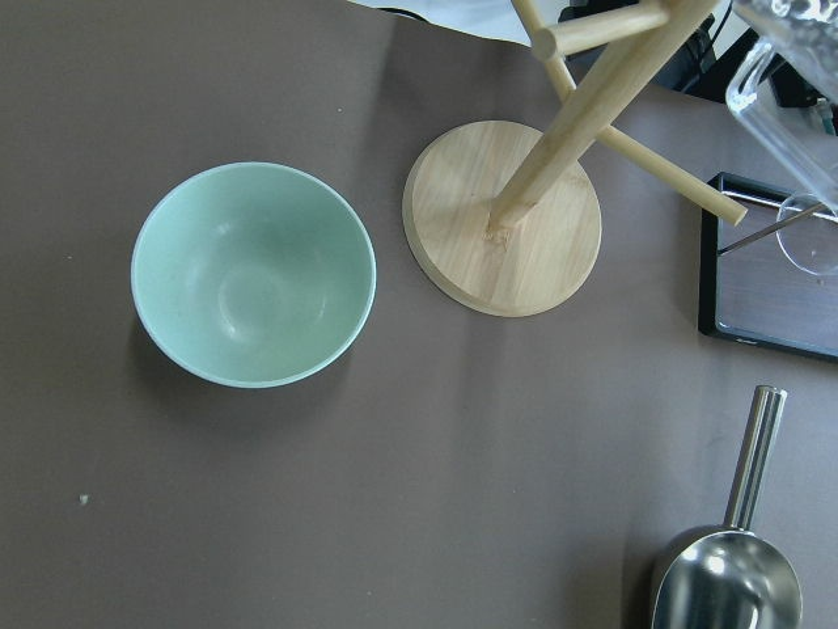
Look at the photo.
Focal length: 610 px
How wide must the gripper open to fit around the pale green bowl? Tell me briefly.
About 13.3 cm across.

